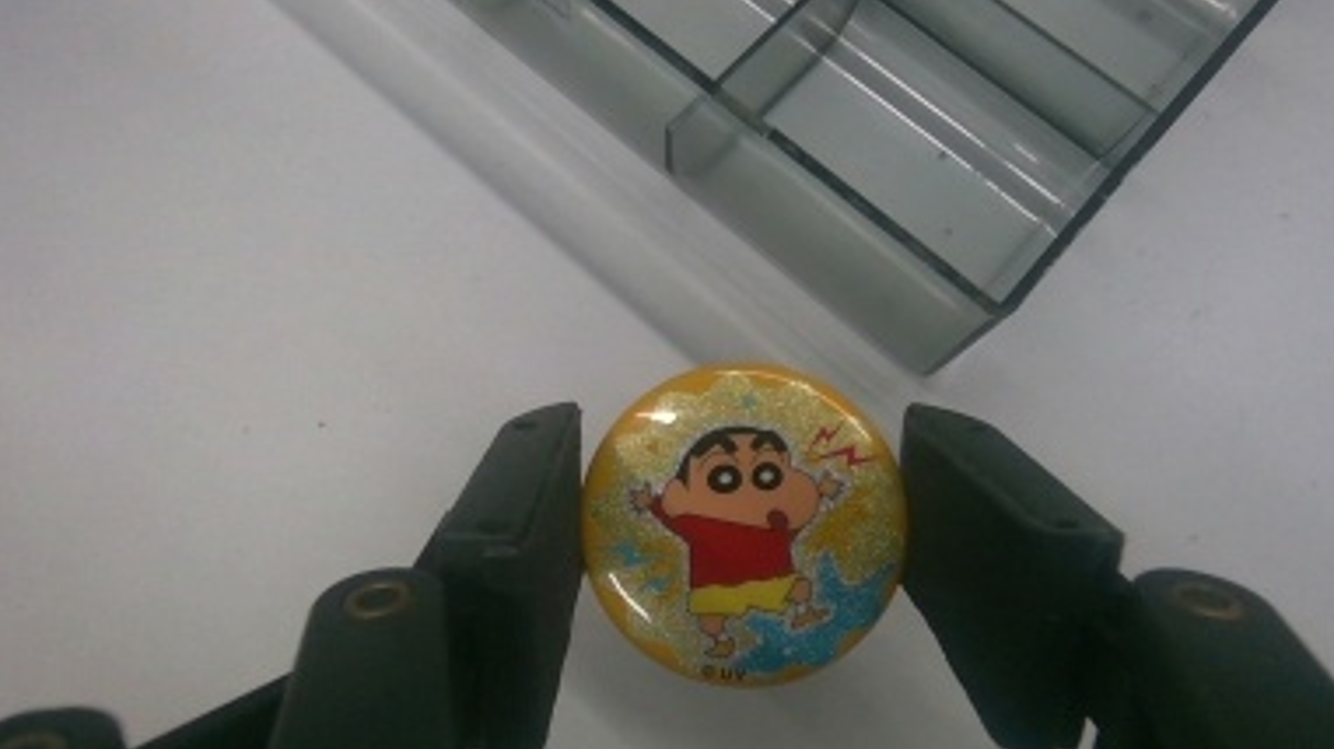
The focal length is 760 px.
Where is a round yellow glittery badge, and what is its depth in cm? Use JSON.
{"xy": [744, 502], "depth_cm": 8.4}
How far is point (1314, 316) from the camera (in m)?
0.15
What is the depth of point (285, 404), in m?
0.14
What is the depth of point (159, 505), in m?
0.14
